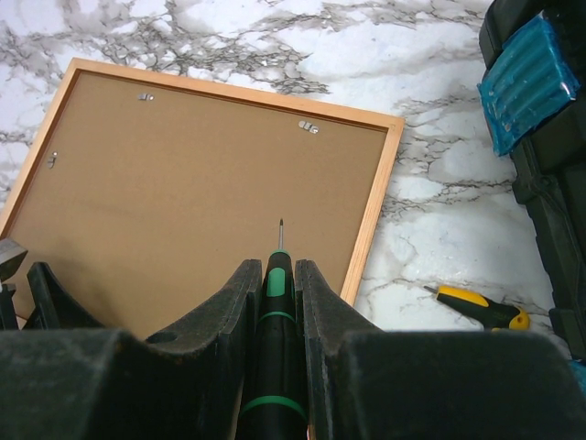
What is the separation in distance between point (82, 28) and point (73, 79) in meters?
0.096

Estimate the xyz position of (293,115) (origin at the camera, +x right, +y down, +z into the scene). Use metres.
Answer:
(-0.002, -0.118, 0.397)

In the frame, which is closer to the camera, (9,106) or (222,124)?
(222,124)

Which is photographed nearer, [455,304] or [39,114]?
[455,304]

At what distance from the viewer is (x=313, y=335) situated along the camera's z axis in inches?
2.91

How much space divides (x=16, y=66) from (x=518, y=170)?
25.37 inches

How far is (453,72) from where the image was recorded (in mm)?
382

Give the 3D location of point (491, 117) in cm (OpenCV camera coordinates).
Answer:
(15.8, -8.4, 28.8)

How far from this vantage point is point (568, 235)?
23.1 centimetres

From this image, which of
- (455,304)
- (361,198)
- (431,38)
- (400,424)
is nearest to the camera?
(400,424)

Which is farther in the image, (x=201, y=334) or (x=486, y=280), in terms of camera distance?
(x=486, y=280)

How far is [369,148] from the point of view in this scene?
37.2 centimetres

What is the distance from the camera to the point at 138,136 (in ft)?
1.412

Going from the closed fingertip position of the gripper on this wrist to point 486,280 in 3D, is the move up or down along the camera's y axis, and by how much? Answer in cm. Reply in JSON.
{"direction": "down", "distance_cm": 3.5}

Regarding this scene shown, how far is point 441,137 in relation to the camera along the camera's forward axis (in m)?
0.368

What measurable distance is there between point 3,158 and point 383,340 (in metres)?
0.605

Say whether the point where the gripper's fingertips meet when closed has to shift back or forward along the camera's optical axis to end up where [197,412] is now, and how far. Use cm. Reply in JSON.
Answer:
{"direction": "back", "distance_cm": 9.4}

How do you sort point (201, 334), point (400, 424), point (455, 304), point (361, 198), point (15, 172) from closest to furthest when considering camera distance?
point (400, 424)
point (201, 334)
point (455, 304)
point (361, 198)
point (15, 172)

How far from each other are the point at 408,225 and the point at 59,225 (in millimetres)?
402

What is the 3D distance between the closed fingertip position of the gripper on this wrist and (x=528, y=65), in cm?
22.0

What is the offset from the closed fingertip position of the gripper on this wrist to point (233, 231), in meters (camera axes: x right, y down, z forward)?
(-0.059, -0.010, 0.231)

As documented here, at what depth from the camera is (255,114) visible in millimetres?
407

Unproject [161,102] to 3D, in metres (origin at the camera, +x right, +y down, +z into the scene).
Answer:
(-0.163, -0.146, 0.435)

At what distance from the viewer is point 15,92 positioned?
1.636 ft

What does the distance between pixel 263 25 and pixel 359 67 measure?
137mm

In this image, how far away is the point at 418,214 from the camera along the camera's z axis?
14.00 inches

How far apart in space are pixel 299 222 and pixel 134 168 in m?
0.211
